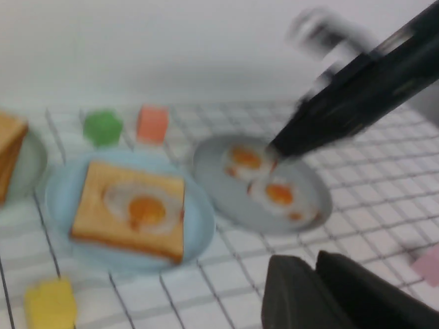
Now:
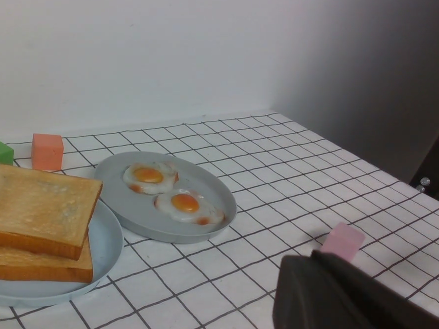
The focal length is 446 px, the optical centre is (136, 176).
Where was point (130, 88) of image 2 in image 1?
[241, 67]
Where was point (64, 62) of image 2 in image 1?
[180, 37]
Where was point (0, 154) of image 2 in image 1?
[110, 128]
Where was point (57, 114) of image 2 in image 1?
[165, 86]
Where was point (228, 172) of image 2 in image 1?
[329, 165]
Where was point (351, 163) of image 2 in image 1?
out of view
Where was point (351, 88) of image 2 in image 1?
out of view
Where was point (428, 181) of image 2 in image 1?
out of view
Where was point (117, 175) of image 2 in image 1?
[215, 155]
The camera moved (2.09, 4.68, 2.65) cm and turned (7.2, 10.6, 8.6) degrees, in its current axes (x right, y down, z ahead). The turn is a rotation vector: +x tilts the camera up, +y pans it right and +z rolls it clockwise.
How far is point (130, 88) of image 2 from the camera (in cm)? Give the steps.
In image 1: (241, 67)
Lens distortion: small
Without the rotation = (241, 67) rotated by (-7.2, -10.6, -8.6) degrees = (143, 119)
Shift in y = 119 - 88 = 31 px
Pixels from centre = 119 - 176 = -57 px
Depth = (focal length · move down - pixels from centre · move ahead) / shift = (446 · 4.68 - (-57) · 2.65) / 31 = (2087.28 - (-151.05)) / 31 = 2238.33 / 31 = 72.2 cm
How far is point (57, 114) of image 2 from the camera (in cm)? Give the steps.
In image 1: (165, 86)
Lens distortion: small
Without the rotation = (165, 86) rotated by (-7.2, -10.6, -8.6) degrees = (73, 146)
Shift in y = 146 - 114 = 32 px
Pixels from centre = 146 - 176 = -30 px
Depth = (focal length · move down - pixels from centre · move ahead) / shift = (446 · 4.68 - (-30) · 2.65) / 32 = (2087.28 - (-79.5)) / 32 = 2166.78 / 32 = 67.7 cm
